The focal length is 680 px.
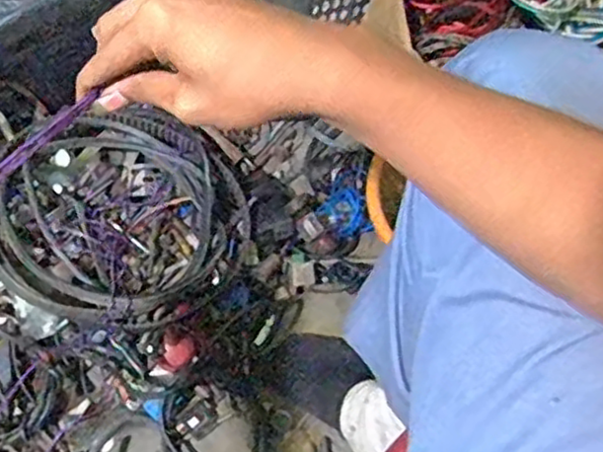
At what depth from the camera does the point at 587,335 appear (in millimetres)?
419

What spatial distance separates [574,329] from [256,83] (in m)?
0.235

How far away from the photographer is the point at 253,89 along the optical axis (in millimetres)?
346

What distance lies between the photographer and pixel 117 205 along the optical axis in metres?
0.841

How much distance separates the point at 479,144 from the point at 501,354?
0.153 meters

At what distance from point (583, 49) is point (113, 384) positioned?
57.0cm

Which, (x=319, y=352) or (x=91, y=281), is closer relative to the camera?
(x=91, y=281)

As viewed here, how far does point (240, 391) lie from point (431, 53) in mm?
455

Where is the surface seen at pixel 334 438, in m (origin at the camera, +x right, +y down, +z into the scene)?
(0.032, 0.234, 0.779)

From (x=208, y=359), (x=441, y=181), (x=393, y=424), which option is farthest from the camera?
(x=208, y=359)

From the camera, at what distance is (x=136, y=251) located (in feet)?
2.701

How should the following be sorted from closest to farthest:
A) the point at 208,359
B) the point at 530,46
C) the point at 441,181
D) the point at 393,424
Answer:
the point at 441,181 < the point at 530,46 < the point at 393,424 < the point at 208,359

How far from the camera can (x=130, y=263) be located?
0.818 meters

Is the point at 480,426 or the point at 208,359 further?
the point at 208,359

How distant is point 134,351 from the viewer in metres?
0.758

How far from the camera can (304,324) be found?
0.836m

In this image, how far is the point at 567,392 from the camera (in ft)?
1.394

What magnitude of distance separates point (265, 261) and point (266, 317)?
6.8 cm

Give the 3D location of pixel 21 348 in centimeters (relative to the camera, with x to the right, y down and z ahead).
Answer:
(-30.3, 13.2, 71.4)

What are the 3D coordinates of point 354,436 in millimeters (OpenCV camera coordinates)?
(51, 215, 727)

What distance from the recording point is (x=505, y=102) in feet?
1.202

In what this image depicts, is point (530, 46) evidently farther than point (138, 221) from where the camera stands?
No

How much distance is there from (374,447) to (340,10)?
1.822ft
